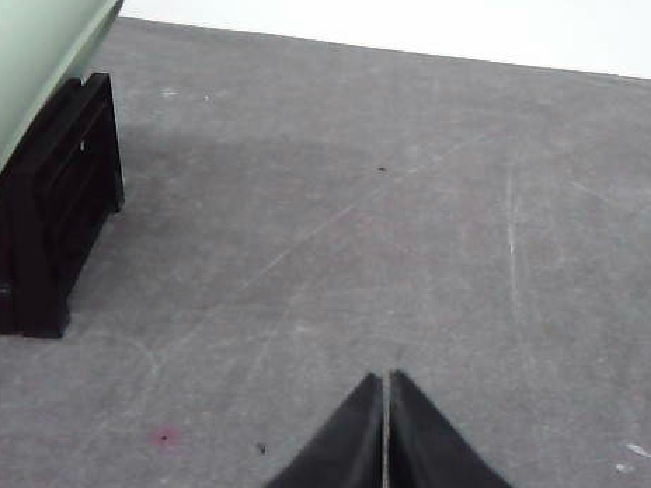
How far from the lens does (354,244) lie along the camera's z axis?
373 mm

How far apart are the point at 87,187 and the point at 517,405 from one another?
233 millimetres

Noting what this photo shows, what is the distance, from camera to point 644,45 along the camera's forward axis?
661 mm

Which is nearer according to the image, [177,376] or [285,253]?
[177,376]

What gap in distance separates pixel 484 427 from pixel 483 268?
119 mm

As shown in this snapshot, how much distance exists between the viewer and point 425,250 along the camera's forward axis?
1.230 feet

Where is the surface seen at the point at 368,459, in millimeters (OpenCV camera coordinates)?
(6, 30, 89)

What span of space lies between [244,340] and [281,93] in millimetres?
315

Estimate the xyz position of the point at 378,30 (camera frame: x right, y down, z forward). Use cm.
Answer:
(5.6, -22.9, 67.7)

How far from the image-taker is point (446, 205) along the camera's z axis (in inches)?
16.60

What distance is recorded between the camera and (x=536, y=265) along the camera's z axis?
37.0 centimetres

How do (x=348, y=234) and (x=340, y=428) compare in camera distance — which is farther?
(x=348, y=234)

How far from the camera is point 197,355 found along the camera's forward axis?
0.289 metres

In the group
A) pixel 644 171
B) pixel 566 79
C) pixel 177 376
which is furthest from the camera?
pixel 566 79

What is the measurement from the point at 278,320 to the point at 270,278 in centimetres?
3.3

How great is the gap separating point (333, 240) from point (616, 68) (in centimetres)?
47.7

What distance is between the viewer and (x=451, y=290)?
344 mm

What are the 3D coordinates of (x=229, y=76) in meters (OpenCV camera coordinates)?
(-0.086, -0.151, 0.583)

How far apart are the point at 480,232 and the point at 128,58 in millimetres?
371

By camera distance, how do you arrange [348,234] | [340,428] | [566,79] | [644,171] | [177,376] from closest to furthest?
1. [340,428]
2. [177,376]
3. [348,234]
4. [644,171]
5. [566,79]

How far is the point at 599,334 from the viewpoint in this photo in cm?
32.1

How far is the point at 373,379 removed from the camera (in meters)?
0.121
